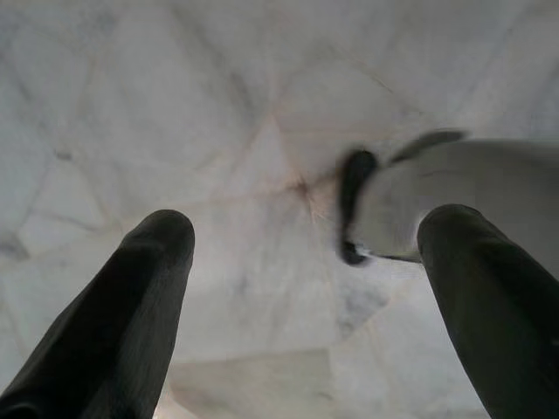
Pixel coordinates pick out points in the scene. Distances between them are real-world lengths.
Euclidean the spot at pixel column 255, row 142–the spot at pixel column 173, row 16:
24.6 centimetres
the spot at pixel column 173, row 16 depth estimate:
58.2 centimetres
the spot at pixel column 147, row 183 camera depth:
63.5 centimetres
